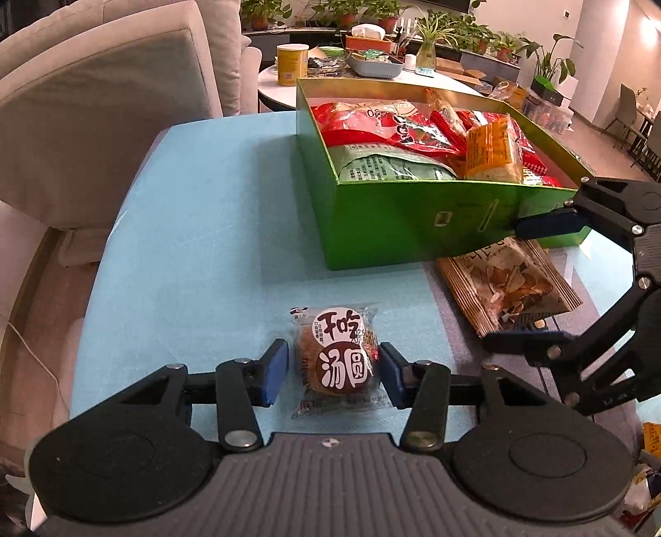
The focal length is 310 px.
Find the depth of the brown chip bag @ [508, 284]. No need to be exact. Close to 7 in.
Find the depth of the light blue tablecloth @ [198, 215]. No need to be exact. Close to 9 in.
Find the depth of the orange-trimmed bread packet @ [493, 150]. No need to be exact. Close to 8 in.
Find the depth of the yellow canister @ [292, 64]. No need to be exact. Close to 26 in.
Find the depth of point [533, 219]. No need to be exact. Close to 7 in.
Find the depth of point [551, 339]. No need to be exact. Close to 5 in.
